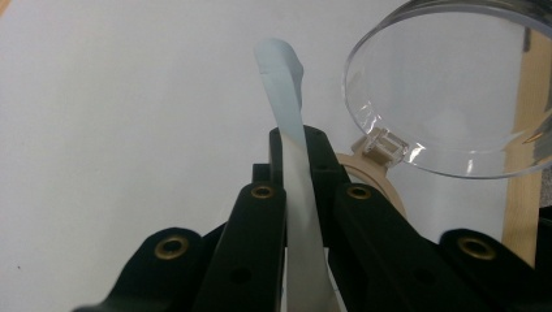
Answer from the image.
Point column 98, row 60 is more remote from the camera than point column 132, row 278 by 21.8 centimeters.
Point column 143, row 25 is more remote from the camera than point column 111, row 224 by 4.7 centimeters.
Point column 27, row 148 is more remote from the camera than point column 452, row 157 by 12.2 centimeters.
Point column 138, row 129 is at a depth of 25.6 centimeters.
